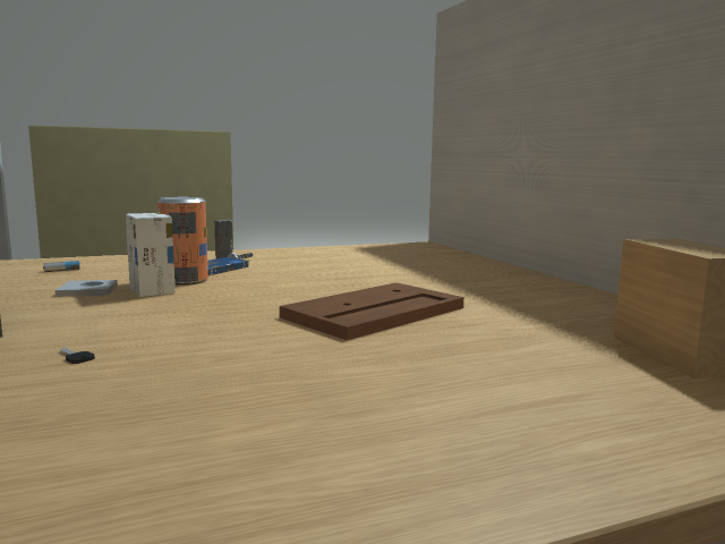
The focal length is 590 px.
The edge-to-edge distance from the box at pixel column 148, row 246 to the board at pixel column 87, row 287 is 2.1 centimetres.
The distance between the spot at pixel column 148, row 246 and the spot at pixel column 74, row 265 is 25.1 centimetres.
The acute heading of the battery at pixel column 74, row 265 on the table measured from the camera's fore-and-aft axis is 60°.
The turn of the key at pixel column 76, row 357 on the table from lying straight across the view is 38°.
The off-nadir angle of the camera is 79°.
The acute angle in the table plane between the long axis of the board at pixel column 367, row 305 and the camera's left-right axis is 44°.
